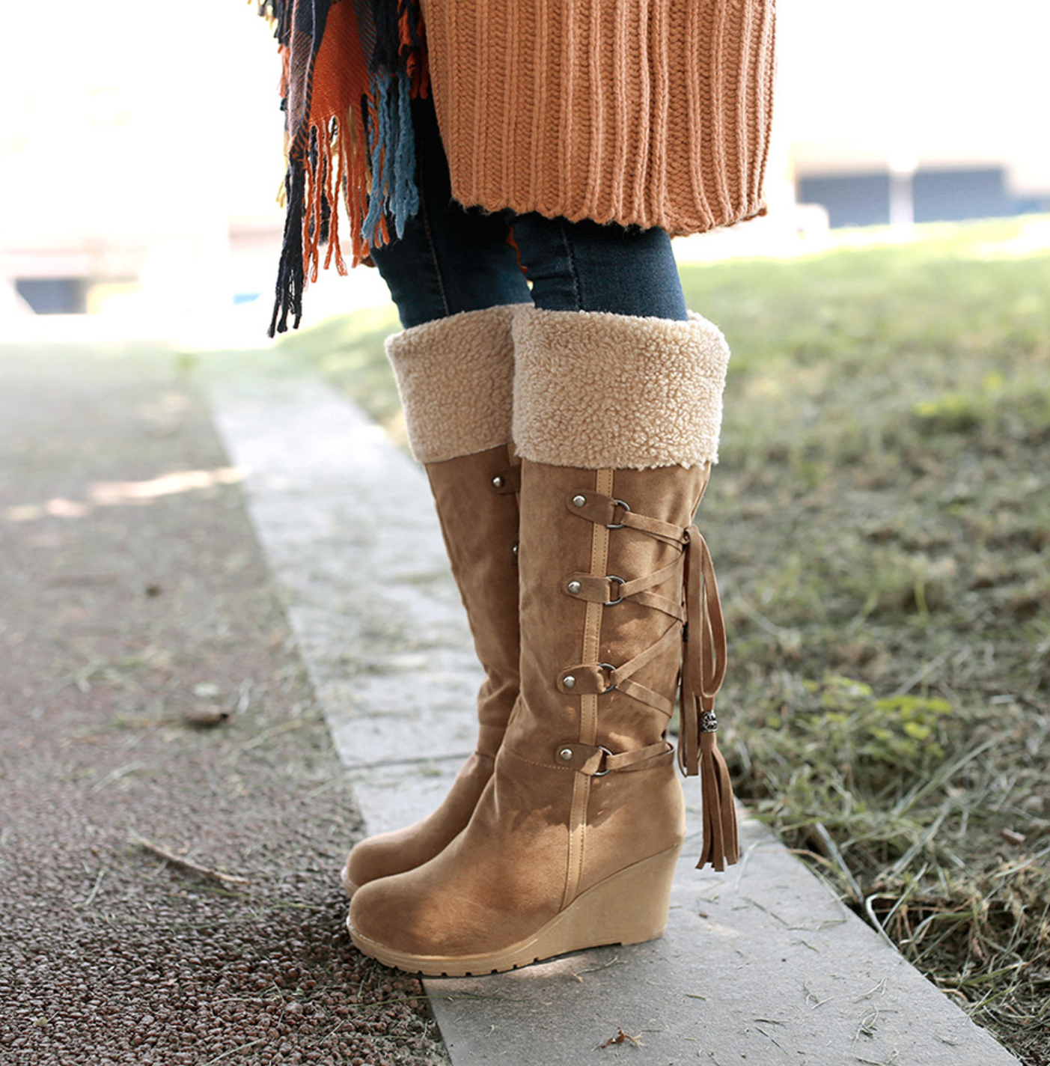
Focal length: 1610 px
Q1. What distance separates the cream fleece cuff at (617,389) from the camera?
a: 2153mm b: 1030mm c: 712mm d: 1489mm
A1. b

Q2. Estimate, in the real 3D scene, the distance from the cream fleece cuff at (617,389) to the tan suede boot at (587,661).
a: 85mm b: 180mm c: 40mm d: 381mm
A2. b

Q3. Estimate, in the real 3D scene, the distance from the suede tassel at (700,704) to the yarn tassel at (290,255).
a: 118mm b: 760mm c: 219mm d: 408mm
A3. d

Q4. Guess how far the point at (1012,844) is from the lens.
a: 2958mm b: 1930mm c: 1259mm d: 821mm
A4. c

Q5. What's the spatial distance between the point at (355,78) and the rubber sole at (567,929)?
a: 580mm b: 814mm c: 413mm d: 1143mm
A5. a

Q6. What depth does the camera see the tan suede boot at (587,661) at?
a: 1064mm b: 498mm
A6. a

